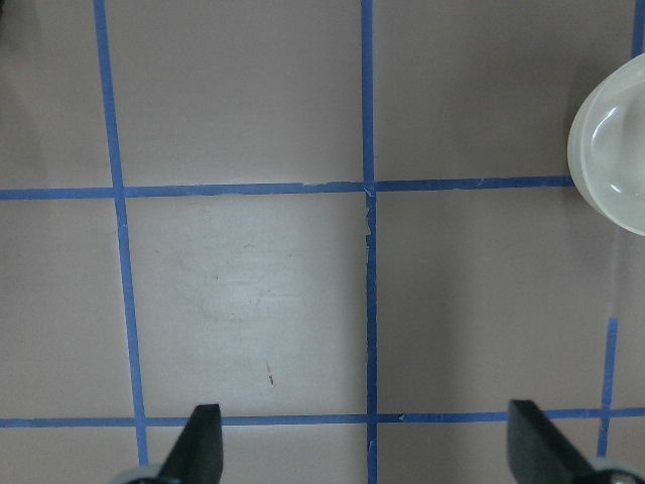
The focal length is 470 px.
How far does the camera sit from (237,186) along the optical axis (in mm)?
444

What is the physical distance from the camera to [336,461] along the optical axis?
493 mm

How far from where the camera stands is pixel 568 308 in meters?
0.463

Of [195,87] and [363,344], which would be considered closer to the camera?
[195,87]

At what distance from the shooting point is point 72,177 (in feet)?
1.456

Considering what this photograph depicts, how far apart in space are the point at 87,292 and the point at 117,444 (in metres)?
0.166

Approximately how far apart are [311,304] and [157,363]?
0.170 meters

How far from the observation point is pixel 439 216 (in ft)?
1.470

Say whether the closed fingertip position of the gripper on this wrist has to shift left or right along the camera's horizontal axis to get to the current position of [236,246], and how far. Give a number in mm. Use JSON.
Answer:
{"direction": "left", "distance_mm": 99}

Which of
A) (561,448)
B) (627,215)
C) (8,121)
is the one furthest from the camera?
(8,121)

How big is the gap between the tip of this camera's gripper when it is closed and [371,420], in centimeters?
35.0

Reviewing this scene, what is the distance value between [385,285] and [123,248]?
25.9 centimetres

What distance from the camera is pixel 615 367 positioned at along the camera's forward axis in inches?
18.61

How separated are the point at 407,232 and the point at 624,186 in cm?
20.3

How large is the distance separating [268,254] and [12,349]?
28.1 cm

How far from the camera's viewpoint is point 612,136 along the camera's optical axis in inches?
16.90

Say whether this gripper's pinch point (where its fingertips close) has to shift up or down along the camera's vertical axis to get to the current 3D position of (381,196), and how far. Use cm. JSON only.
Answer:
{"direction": "up", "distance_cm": 10.3}

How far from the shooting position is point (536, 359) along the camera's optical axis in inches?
18.58

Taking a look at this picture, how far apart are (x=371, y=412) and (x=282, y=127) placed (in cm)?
30.0

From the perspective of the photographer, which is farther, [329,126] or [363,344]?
[363,344]

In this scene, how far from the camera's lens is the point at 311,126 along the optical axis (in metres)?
0.435

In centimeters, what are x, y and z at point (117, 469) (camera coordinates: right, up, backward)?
(-22.2, -24.0, -49.7)

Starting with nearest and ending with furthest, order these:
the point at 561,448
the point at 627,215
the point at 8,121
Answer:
the point at 561,448, the point at 627,215, the point at 8,121

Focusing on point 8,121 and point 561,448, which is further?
point 8,121

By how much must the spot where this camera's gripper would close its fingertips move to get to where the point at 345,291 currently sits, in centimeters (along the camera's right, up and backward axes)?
(0.7, 1.0, -30.1)

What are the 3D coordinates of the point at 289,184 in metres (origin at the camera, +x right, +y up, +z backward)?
(-0.034, 0.057, -0.443)

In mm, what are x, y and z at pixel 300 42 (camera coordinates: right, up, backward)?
(-22, 182, -422)
